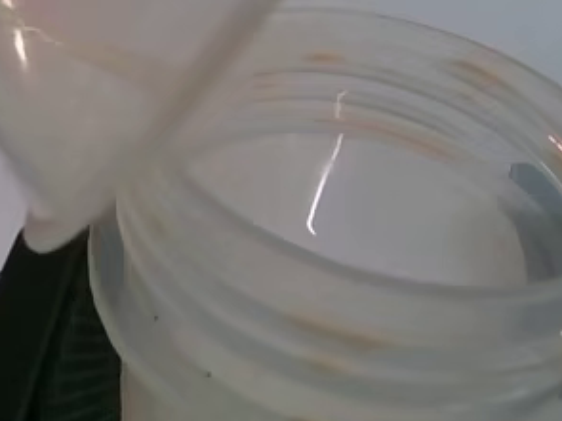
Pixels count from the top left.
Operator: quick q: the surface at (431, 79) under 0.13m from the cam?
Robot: Yep
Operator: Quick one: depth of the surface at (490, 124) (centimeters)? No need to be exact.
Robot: Roughly 9cm
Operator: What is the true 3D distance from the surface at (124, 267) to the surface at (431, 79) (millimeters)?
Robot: Roughly 42mm
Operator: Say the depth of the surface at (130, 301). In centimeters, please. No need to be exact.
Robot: Roughly 7cm
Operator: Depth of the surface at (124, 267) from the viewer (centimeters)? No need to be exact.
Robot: Roughly 7cm
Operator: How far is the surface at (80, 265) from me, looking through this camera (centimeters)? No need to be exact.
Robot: Roughly 7cm
